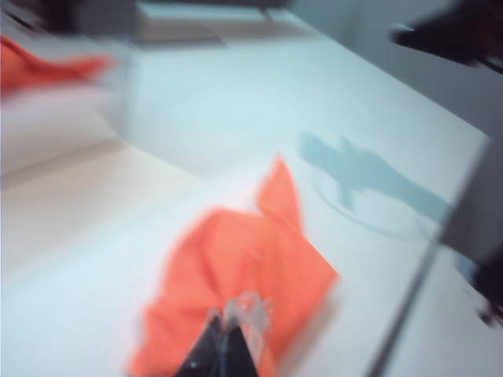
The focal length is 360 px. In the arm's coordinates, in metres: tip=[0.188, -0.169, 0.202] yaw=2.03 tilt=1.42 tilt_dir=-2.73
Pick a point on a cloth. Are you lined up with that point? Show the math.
Cloth: pixel (244, 275)
Where the gripper would land if lowered vertically: below the image
Gap right in the image ≈ 0.038 m
Gap up in the image ≈ 0.125 m
Image right, in the arm's axes = (cos(yaw), sin(yaw)) = (cos(2.03), sin(2.03)) = (-0.443, 0.896)
Image up, in the arm's axes = (-sin(yaw), cos(yaw)) = (-0.896, -0.443)
Move = gap right × image right + gap up × image up = 0.038 × (-0.443, 0.896) + 0.125 × (-0.896, -0.443) = (-0.129, -0.021) m
Target = tip + move = (0.188, -0.169) + (-0.129, -0.021) = (0.059, -0.190) m
Length of the move = √((-0.129)² + (-0.021)²) = 0.131 m
Lined up (within 0.02 m)? 0.131 ≥ 0.02, so no
